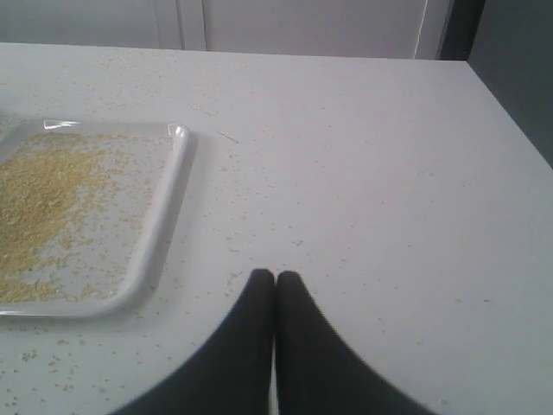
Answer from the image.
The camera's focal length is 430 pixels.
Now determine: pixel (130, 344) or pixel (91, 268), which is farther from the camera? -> pixel (91, 268)
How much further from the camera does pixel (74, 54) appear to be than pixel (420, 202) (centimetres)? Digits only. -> 27.9
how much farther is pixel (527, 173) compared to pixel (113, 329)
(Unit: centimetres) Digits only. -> 14.6
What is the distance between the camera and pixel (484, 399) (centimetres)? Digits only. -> 26.0
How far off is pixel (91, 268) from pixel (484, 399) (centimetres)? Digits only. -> 28.3
